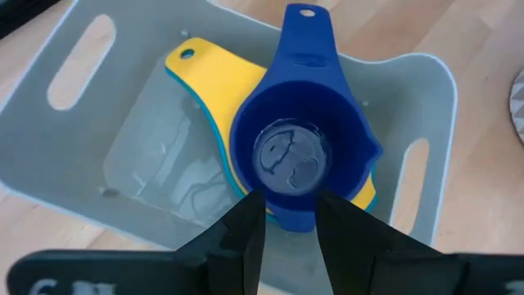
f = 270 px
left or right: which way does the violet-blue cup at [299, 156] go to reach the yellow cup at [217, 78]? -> left
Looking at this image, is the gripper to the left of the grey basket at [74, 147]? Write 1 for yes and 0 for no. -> 0
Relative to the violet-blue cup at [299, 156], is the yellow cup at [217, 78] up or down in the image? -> up
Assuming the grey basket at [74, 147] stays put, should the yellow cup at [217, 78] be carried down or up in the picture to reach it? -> down
